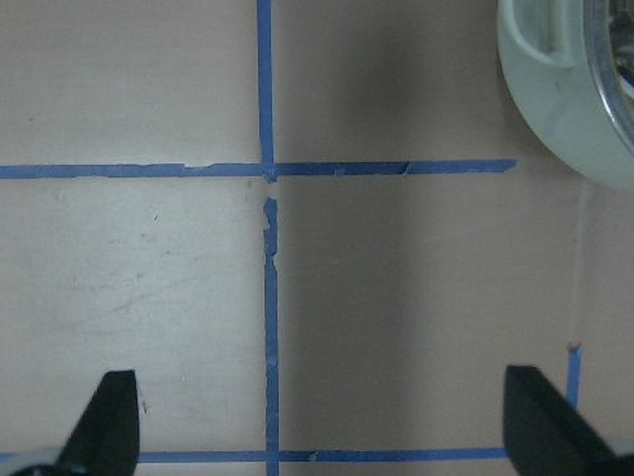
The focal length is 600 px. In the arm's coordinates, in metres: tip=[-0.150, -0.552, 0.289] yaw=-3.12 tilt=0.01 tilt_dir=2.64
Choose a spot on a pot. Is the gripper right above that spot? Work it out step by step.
Pot: pixel (559, 74)
Where the gripper would land: (286, 198)
Error right in the picture ~ 0.149 m
Error up in the picture ~ 0.085 m
Picture right, in the arm's axes = (cos(yaw), sin(yaw)) = (cos(-3.12), sin(-3.12)) = (-1.000, -0.022)
Picture up, in the arm's axes = (-sin(yaw), cos(yaw)) = (0.022, -1.000)
Move = error right * picture right + error up * picture up = 0.149 * (-1.000, -0.022) + 0.085 * (0.022, -1.000) = (-0.147, -0.088) m
Goal = tip + move = (-0.150, -0.552) + (-0.147, -0.088) = (-0.297, -0.640) m
Distance to move = sqrt((-0.147)**2 + (-0.088)**2) = 0.171 m
Lined up (within 0.02 m)? 0.171 >= 0.02, so no
